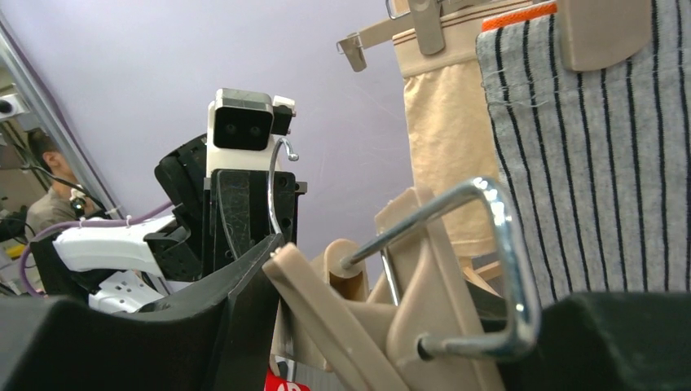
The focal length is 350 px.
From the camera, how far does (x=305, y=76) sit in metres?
0.664

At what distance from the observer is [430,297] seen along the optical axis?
0.240ft

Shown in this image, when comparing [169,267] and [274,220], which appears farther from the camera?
[169,267]

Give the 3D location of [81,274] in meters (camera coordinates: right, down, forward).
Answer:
(-0.347, 0.099, 0.466)

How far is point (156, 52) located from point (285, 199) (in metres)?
0.553

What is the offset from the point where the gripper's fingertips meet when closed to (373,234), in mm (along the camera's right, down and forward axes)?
(75, 58, 634)

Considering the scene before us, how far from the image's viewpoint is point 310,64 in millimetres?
657

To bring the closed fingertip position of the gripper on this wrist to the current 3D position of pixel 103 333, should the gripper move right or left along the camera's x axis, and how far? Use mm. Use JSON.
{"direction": "left", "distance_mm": 25}

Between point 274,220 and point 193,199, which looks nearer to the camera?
point 274,220

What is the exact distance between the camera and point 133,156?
0.705m

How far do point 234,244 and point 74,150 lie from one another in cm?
63.3

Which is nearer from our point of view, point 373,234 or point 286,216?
point 286,216

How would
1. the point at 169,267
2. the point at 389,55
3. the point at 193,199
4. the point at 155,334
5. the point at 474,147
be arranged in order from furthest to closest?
the point at 389,55 → the point at 169,267 → the point at 193,199 → the point at 474,147 → the point at 155,334

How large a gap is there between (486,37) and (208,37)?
25.92 inches

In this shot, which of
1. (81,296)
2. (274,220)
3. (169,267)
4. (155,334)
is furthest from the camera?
(81,296)

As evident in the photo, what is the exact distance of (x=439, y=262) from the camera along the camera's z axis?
76 mm

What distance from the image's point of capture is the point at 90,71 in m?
0.650

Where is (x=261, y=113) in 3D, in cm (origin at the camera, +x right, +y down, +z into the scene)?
(-5.8, -6.4, 26.0)

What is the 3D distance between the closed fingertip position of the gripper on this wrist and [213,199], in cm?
13.9

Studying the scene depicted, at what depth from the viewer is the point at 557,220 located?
0.378ft

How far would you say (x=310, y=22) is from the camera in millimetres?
632

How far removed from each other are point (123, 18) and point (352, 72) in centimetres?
42.1

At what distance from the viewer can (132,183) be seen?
2.373 feet

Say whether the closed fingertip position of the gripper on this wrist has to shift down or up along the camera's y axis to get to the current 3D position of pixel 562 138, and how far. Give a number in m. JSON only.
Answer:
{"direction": "up", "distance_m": 0.036}

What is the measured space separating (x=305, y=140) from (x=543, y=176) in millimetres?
621

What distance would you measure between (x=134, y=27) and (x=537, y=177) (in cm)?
74.0

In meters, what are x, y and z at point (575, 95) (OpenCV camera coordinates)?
(0.066, -0.029, 0.098)
